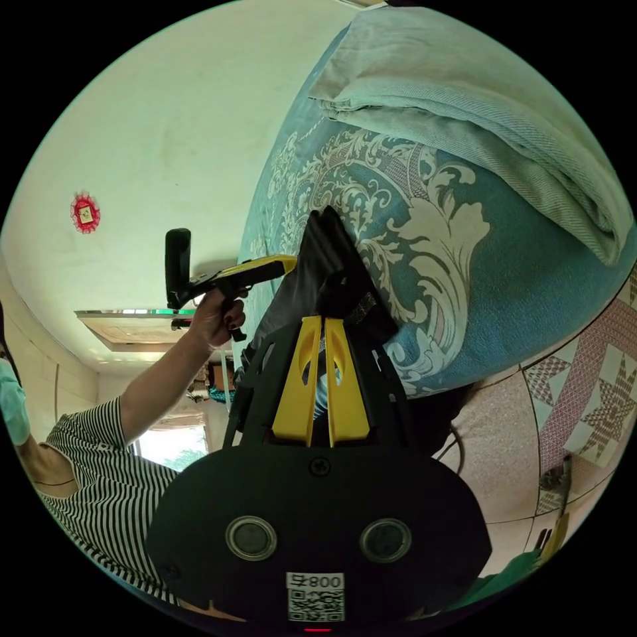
(1) Which is more close to camera, point [330, 237] or point [390, 347]?
Solution: Looks like point [390, 347].
(2) Tell me the distance between point [330, 237] and point [390, 347].
Solution: 0.207m or so.
